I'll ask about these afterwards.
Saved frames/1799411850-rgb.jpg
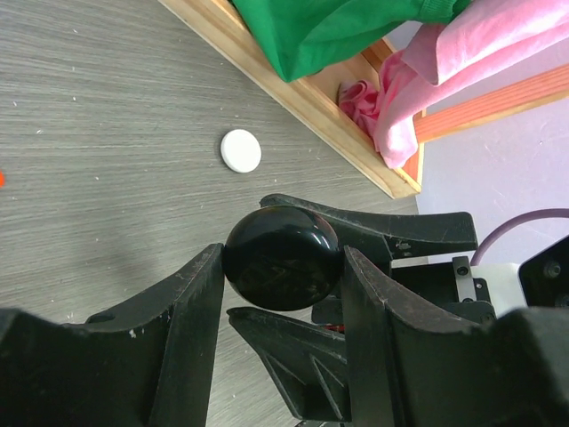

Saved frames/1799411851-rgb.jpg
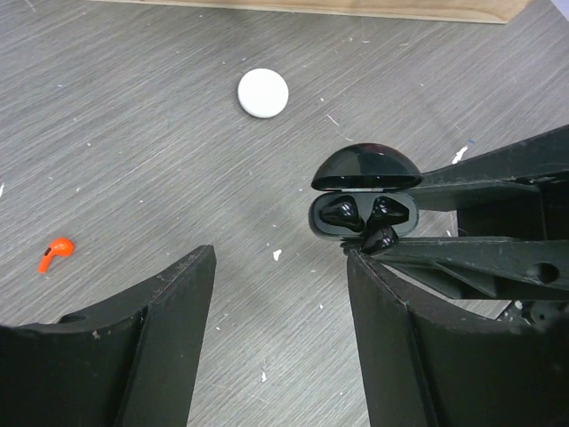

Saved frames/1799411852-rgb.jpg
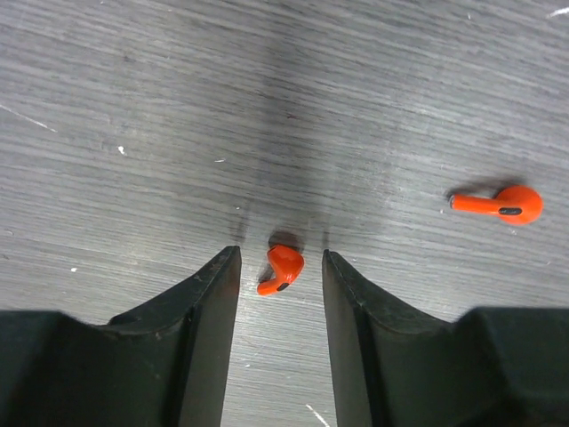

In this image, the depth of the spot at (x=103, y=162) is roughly 0.13 meters.
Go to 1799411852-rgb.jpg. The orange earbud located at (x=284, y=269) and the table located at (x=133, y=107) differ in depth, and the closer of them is the table.
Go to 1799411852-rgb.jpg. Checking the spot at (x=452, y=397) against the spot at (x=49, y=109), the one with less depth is the spot at (x=452, y=397).
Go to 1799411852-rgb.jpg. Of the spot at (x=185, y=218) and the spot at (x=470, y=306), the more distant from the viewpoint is the spot at (x=470, y=306).
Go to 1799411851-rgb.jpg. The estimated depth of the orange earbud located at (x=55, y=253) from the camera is 0.28 meters.
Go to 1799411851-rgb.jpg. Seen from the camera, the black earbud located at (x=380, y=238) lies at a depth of 0.15 meters.
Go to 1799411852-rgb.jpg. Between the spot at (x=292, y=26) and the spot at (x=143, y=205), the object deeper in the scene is the spot at (x=143, y=205).
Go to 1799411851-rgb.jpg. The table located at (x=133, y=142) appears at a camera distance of 0.32 meters.
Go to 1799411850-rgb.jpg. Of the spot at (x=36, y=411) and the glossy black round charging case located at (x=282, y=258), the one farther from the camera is the glossy black round charging case located at (x=282, y=258).
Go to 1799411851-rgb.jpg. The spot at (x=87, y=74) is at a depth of 0.32 meters.
